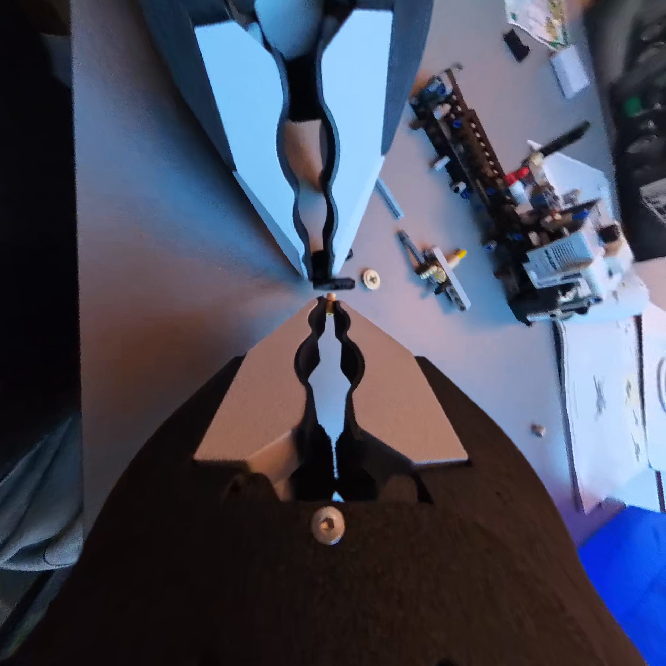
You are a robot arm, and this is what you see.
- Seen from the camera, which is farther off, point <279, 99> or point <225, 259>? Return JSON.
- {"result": "point <225, 259>"}
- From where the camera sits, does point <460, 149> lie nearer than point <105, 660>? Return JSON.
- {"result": false}
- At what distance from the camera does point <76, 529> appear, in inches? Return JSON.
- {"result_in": 9.8}
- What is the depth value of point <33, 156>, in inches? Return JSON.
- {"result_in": 4.5}
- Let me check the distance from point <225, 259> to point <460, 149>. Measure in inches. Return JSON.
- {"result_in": 8.2}
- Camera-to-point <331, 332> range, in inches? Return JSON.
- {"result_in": 6.7}
